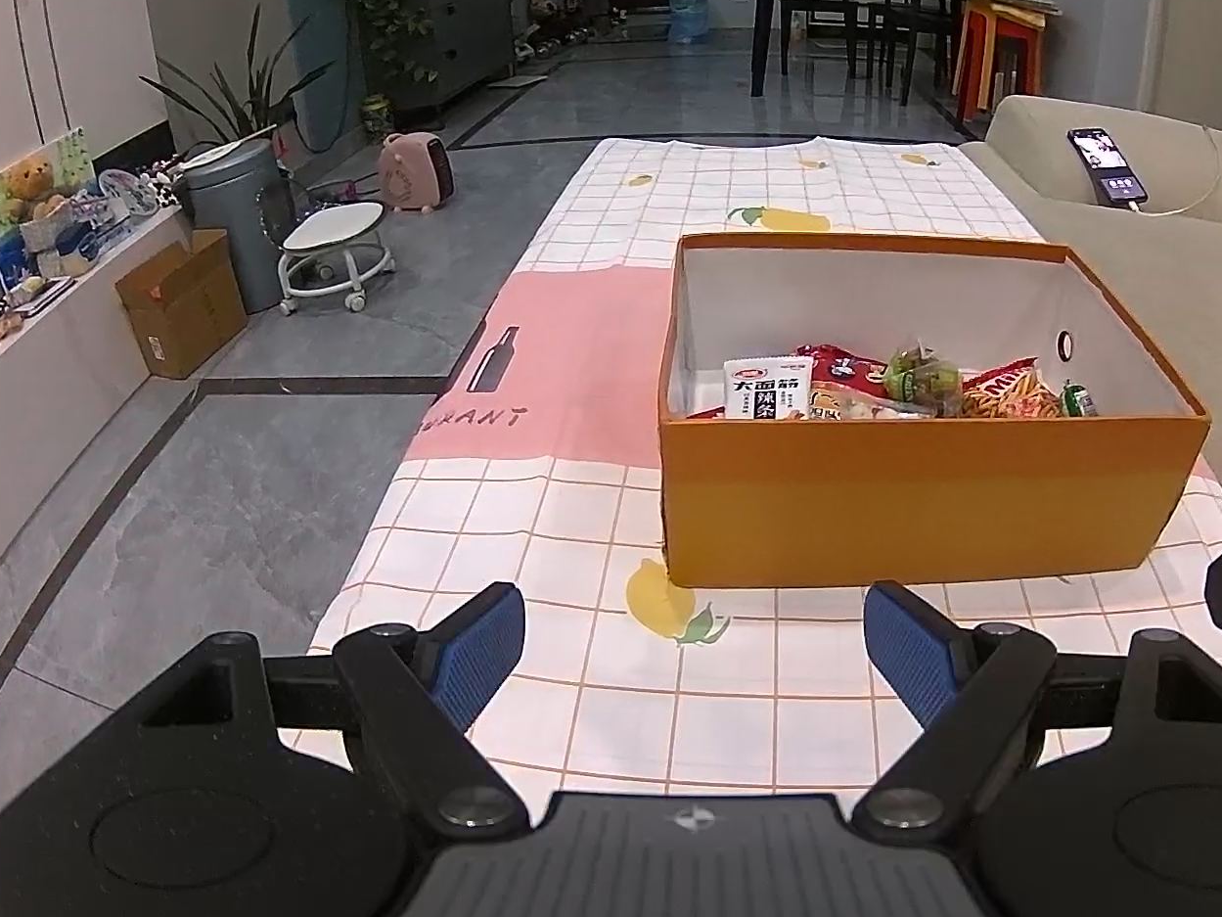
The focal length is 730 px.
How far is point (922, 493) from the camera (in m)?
0.347
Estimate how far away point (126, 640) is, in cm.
79.7
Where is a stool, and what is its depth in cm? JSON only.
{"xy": [334, 252], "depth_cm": 147.1}
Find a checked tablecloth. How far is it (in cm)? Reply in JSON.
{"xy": [593, 551], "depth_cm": 41.8}
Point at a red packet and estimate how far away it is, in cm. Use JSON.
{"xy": [837, 367], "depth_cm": 51.5}
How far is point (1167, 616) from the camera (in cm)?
35.3
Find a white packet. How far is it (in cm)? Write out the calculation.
Location: (766, 387)
Edge pixels: (724, 387), (810, 387)
Size in pixels = 810 − 724 = 86 px
Actual size ≈ 5.7 cm
Distance from the camera = focal length × actual size ÷ size in pixels = 730 × 5.7 ÷ 86 = 48.4 cm
